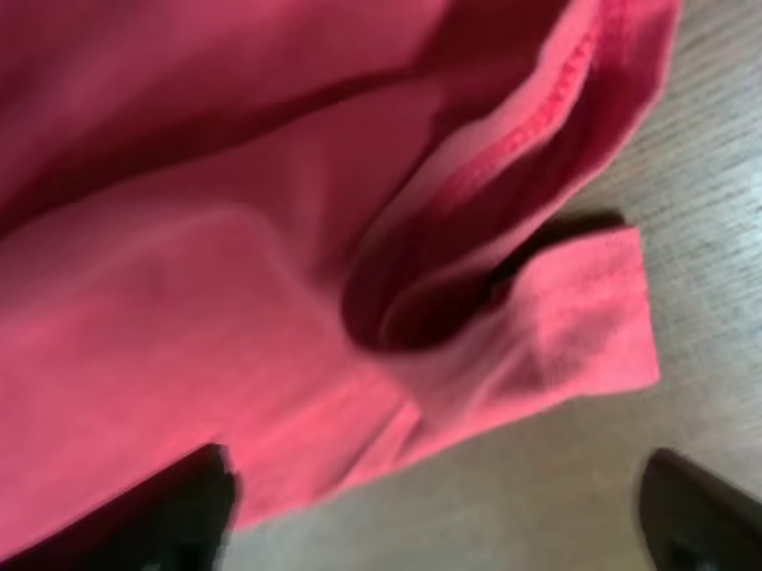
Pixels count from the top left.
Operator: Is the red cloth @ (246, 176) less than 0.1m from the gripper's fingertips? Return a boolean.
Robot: True
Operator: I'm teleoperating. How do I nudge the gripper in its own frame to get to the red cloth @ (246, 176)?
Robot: 0.034m left, 0.050m up, 0.021m forward
